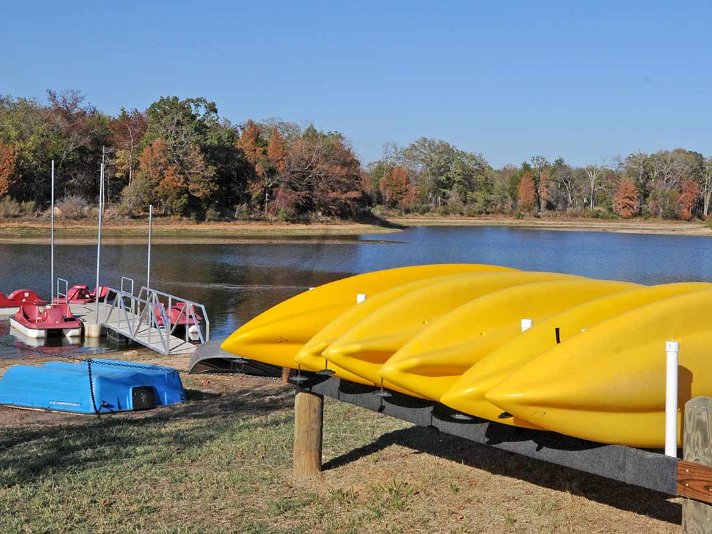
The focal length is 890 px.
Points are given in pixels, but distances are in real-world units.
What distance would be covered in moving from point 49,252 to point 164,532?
130 ft

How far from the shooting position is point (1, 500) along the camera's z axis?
5.02 m

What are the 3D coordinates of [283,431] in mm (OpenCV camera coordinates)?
(-545, 1246, 6809)

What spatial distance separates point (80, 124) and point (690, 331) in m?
69.4

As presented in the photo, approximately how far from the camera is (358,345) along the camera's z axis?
4725mm

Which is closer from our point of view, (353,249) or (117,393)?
(117,393)

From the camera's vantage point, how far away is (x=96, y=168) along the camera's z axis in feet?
223

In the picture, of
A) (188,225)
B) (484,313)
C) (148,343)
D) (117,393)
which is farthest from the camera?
(188,225)

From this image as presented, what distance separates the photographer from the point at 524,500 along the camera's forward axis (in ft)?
16.5

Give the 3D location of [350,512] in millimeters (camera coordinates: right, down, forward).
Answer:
(-27, 1344, 4870)

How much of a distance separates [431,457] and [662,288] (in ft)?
6.44

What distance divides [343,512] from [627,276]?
109ft

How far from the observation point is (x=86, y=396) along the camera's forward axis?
27.4ft

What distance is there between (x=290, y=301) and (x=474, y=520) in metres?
1.93

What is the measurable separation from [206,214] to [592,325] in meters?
62.9

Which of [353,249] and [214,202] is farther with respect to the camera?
[214,202]

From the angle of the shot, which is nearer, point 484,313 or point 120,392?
point 484,313

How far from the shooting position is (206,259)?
1607 inches

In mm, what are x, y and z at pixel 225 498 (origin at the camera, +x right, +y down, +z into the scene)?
(-737, 1318, 5140)

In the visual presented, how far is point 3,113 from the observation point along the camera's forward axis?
224 feet

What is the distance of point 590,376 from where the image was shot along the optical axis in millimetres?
3768

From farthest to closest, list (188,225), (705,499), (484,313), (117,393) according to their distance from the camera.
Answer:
(188,225) → (117,393) → (484,313) → (705,499)

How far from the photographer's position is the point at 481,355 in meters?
4.50
